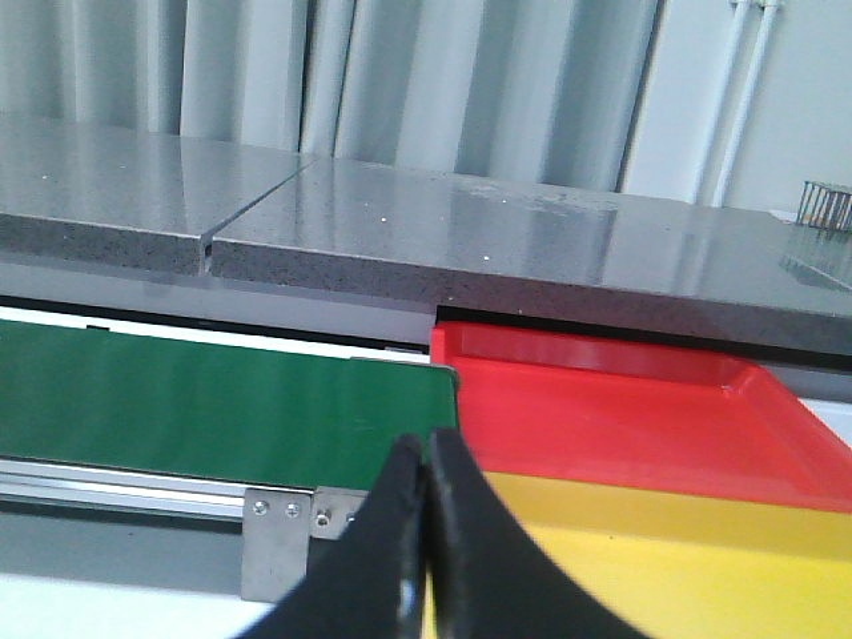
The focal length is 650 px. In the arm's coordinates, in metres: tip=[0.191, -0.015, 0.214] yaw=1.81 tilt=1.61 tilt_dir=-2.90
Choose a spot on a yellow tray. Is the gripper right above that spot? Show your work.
Yellow tray: at (687, 566)
Going straight down, the gripper lands: below the picture
Error right in the picture ≈ 0.171 m
Error up in the picture ≈ 0.235 m
Picture right, in the arm's axes = (cos(yaw), sin(yaw)) = (cos(1.81), sin(1.81)) = (-0.237, 0.972)
Picture up, in the arm's axes = (-sin(yaw), cos(yaw)) = (-0.972, -0.237)
Move = error right * picture right + error up * picture up = 0.171 * (-0.237, 0.972) + 0.235 * (-0.972, -0.237) = (-0.269, 0.111) m
New position = tip + move = (0.191, -0.015) + (-0.269, 0.111) = (-0.078, 0.096) m
Distance to move = sqrt((-0.269)^2 + 0.111^2) = 0.291 m
Lined up (within 0.02 m)? 0.291 >= 0.02, so no
